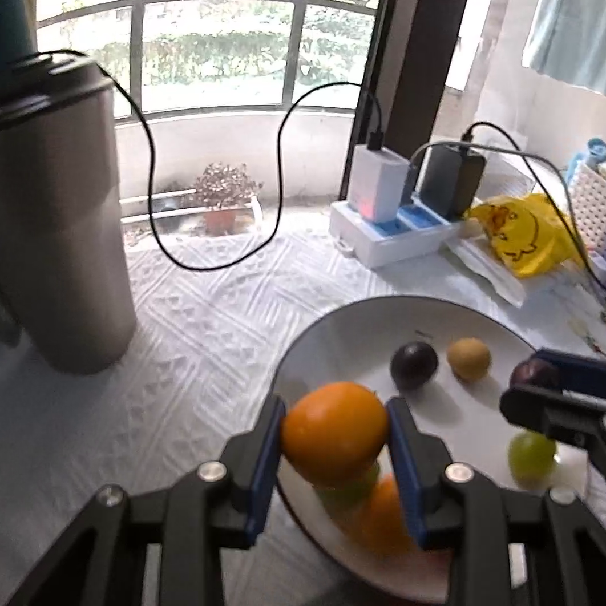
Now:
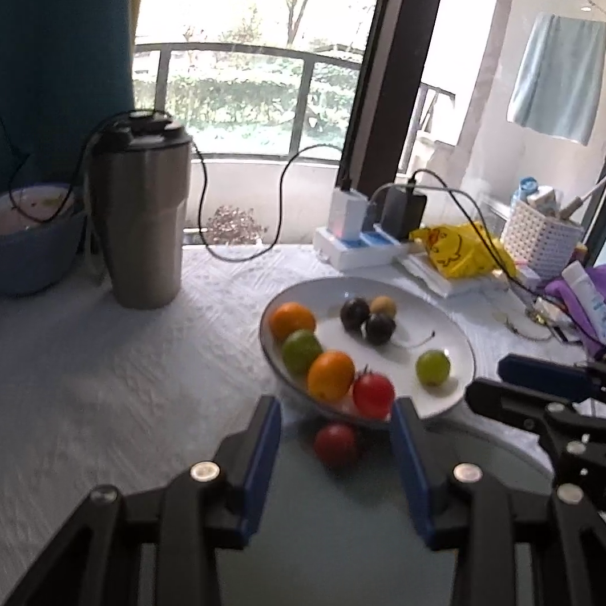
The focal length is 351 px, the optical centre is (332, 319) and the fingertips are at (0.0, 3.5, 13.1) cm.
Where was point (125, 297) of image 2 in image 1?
[54, 359]
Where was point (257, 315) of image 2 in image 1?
[255, 370]
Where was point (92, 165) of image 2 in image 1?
out of view
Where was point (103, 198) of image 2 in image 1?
out of view
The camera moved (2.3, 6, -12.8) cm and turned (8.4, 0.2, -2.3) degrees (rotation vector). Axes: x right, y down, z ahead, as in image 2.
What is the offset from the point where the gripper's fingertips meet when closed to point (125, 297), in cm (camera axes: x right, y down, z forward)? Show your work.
Match in image 1: (54, 359)
Lens distortion: too large to triangulate
Depth ~ 27.9 cm
Right of the camera ~ -18.9 cm
Down from the camera ~ -2.0 cm
Offset = (right, down, depth) - fingertips = (-18.9, -2.0, 27.9) - (0.0, 3.5, 13.1) = (-18.9, -5.5, 14.8) cm
Between the fingers? no
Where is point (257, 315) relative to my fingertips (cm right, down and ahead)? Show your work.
Match in image 1: (255, 370)
Lens distortion: small
Without the rotation = (255, 370) rotated by (-8.4, -0.2, 2.3) degrees = (248, 421)
Disparity in y = 421 - 315 = 106 px
Pixels from centre = 421 - 319 = 102 px
Depth = (focal length * move down - pixels from centre * move ahead) / disparity = (351 * 6 - 102 * (-12.8)) / 106 = (2106 - (-1305.6)) / 106 = 3411.6 / 106 = 32.2 cm
Right of the camera ~ -7.1 cm
Down from the camera ~ -0.4 cm
Offset = (right, down, depth) - fingertips = (-7.1, -0.4, 32.2) - (0.0, 3.5, 13.1) = (-7.1, -3.9, 19.1) cm
Between the fingers? no
